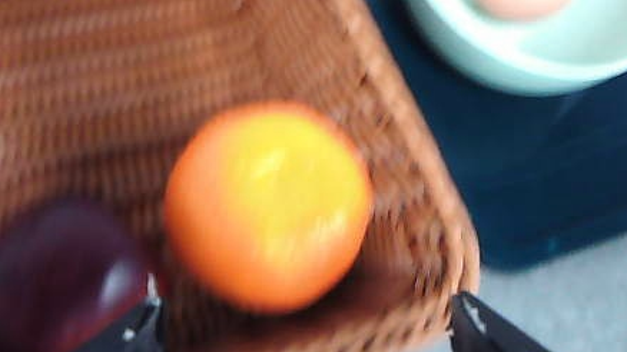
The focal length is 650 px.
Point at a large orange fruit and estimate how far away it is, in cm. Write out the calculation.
Pixel: (269, 191)
Edge pixels: (196, 278), (341, 133)
Span in pixels = √((341 - 196)² + (278 - 133)²) = 205 px
Actual span ≈ 7.5 cm
Distance from the camera = focal length × actual span / span in pixels = 650 × 7.5 / 205 = 23.8 cm
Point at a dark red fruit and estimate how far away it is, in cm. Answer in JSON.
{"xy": [65, 272], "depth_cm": 20.3}
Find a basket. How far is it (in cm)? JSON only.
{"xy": [69, 80], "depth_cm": 29.2}
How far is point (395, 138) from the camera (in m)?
0.259
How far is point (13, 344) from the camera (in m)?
0.199
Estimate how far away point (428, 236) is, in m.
0.247
